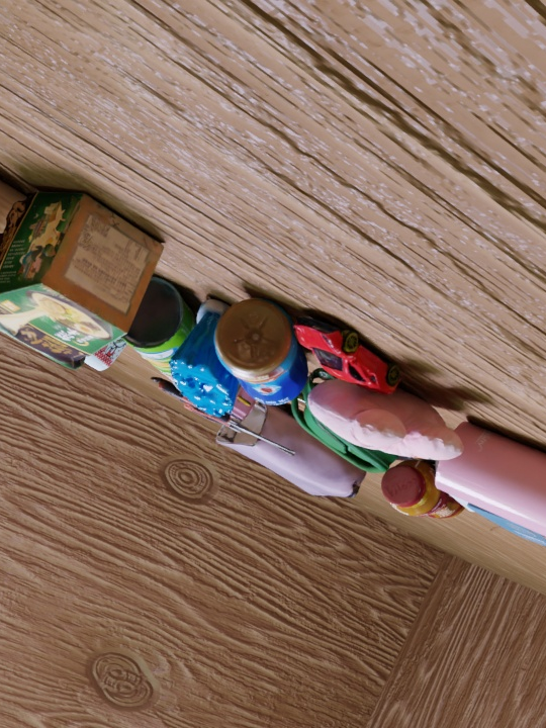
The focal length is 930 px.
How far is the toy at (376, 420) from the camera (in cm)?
77.0
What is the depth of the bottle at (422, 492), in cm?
97.9
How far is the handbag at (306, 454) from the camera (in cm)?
141.8
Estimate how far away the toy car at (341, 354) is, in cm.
72.1
